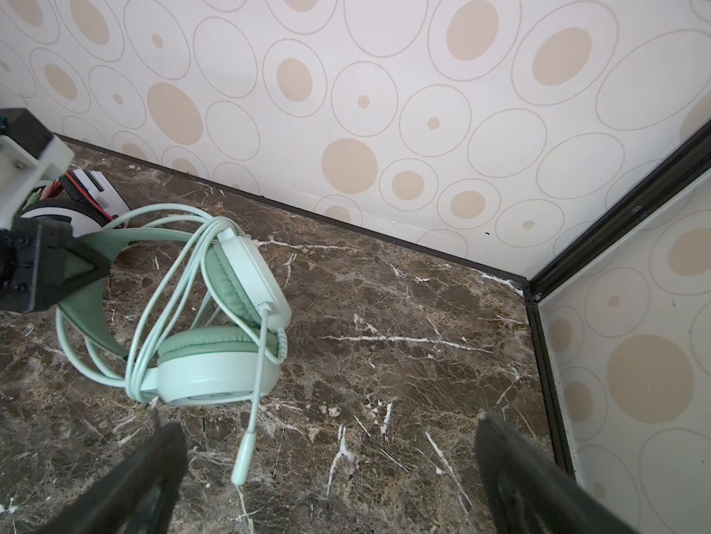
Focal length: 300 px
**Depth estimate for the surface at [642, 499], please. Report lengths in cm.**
~38.4 cm

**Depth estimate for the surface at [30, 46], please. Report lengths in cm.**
~47.1 cm

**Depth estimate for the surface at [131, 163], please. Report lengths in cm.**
~55.7 cm

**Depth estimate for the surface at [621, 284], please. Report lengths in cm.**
~48.4 cm

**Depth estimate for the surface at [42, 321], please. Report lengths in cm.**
~36.6 cm

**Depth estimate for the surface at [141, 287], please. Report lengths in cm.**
~42.3 cm

